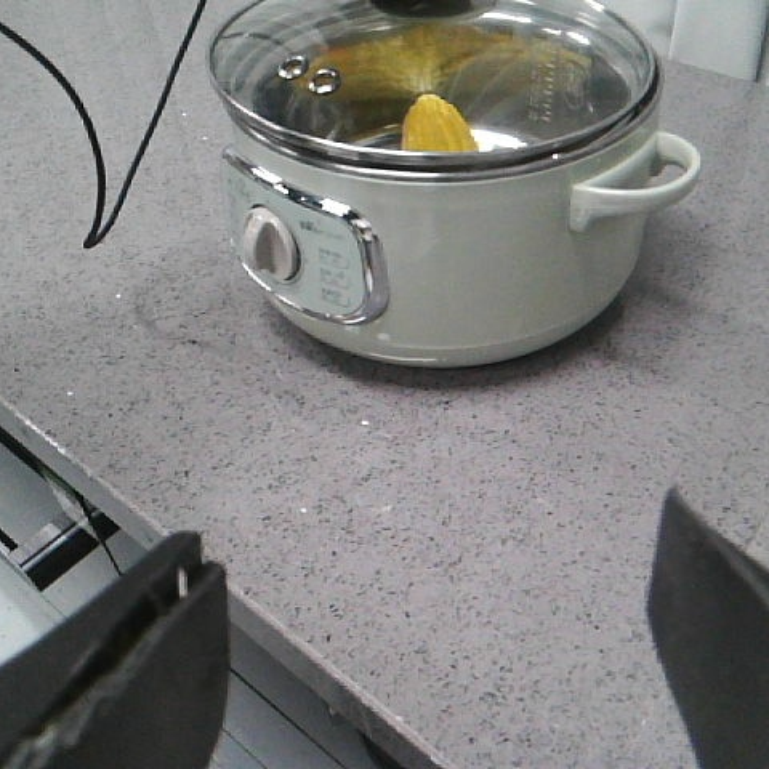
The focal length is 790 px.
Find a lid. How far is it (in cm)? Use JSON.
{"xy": [542, 92], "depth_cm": 51.3}
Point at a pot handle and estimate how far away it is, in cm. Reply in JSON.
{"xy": [595, 201], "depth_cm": 36.5}
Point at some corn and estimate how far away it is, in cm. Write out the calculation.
Pixel: (434, 127)
Opposite edges: (404, 122), (465, 122)
Apparent size = 465 - 404 = 61 px
Actual size ≈ 3.9 cm
Distance from the camera = focal length * actual size / apparent size = 790 * 3.9 / 61 = 50.5 cm
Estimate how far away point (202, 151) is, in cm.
64.6
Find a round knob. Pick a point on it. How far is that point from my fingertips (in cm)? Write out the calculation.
Where the fingertips would meet: pixel (438, 582), depth ≈ 11.7 cm
Round knob: pixel (268, 241), depth ≈ 39.5 cm
Ahead = object depth - fingertip depth = 39.5 - 11.7 = 27.8 cm
Right of the fingertips ≈ -7.8 cm
Down from the fingertips ≈ -9.4 cm
Straight-line distance = sqrt(ahead^2 + right^2 + down^2) = sqrt(27.8^2 + (-7.8)^2 + (-9.4)^2) = 30.4 cm
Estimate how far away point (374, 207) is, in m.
0.36
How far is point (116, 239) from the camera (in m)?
0.56
